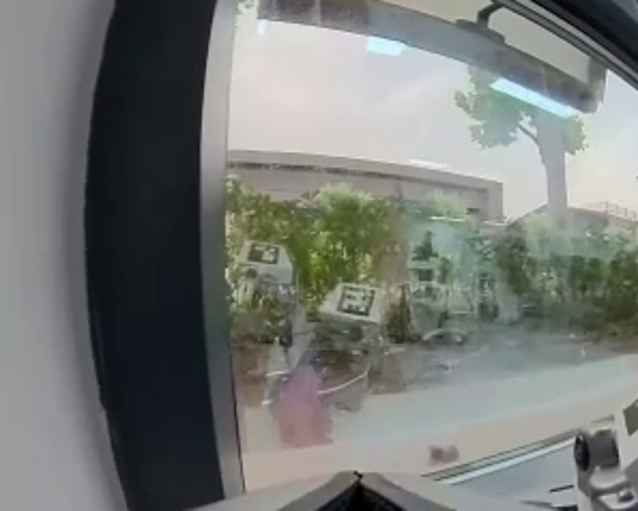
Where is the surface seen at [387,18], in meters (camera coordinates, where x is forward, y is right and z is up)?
(0.320, 0.068, 0.261)

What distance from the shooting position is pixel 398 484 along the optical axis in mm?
83

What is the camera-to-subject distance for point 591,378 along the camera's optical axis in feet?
1.234

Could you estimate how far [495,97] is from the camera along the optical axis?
0.350 m

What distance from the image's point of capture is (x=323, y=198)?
11.93 inches

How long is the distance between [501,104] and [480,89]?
3.4 cm

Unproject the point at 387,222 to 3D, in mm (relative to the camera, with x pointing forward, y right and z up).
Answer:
(318, 67, 34)

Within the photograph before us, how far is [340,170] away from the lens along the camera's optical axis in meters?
0.305

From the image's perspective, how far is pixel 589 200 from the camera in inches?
15.15

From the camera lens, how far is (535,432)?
33.0cm

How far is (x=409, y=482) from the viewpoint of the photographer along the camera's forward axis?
8.4cm

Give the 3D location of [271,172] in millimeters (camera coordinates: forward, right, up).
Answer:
(295, -43, 75)

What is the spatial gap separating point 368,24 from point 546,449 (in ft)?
1.783

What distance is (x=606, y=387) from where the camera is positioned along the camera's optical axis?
0.384 meters
